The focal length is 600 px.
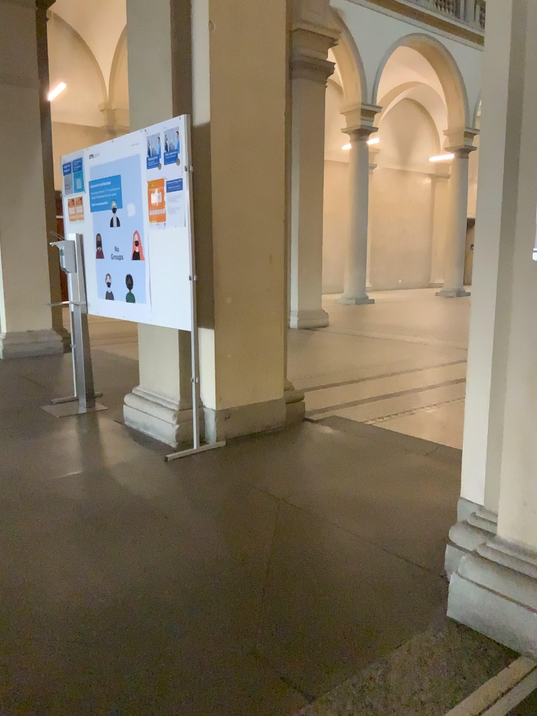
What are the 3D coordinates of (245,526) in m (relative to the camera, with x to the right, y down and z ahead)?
(-0.10, 0.73, 2.62)

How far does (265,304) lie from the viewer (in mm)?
3908

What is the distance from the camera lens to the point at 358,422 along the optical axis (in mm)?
4192

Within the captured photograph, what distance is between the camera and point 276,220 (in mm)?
3853

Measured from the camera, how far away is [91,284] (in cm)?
437

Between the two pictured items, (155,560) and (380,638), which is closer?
(380,638)

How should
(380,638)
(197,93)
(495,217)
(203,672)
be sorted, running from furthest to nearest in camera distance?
1. (197,93)
2. (495,217)
3. (380,638)
4. (203,672)

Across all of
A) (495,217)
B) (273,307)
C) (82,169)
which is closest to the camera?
(495,217)

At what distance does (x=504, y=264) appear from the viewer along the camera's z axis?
2.11 meters

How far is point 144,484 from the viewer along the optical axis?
3094 millimetres

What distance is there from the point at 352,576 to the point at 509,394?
871mm

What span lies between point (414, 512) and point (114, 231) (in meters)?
2.71

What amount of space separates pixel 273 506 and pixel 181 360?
47.6 inches

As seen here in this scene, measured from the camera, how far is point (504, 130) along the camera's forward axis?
197 centimetres

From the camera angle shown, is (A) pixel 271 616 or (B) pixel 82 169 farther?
(B) pixel 82 169

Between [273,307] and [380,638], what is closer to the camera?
[380,638]

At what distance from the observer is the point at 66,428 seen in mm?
4113

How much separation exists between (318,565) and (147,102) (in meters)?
2.95

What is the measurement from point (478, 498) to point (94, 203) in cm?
329

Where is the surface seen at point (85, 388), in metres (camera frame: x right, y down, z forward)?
(-1.42, 0.24, 4.66)

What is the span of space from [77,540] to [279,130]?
2667 millimetres

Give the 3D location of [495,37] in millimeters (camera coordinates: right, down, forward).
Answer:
(727, -1025, 1906)

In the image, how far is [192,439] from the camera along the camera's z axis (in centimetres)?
364
